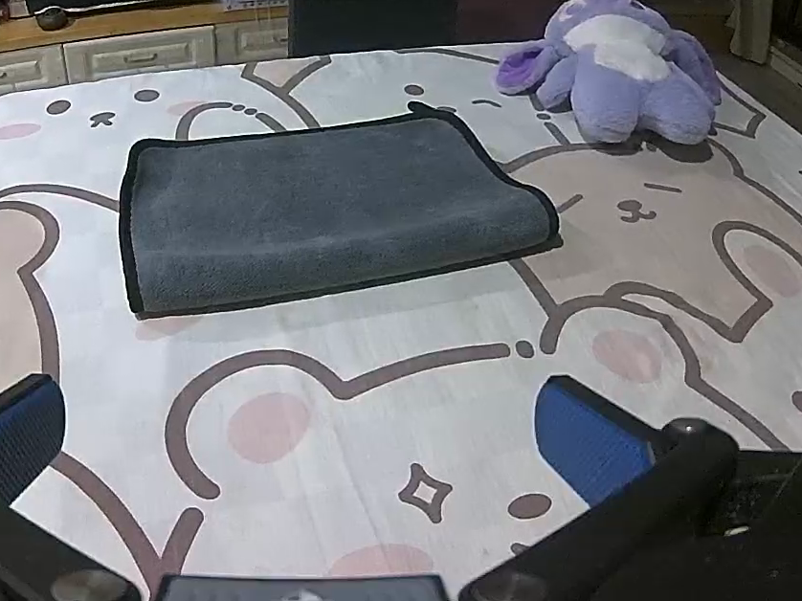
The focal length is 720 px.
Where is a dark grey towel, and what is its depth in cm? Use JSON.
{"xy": [251, 218], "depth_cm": 51.0}
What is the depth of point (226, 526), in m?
0.33
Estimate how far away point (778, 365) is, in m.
0.40
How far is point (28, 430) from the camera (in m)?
0.12
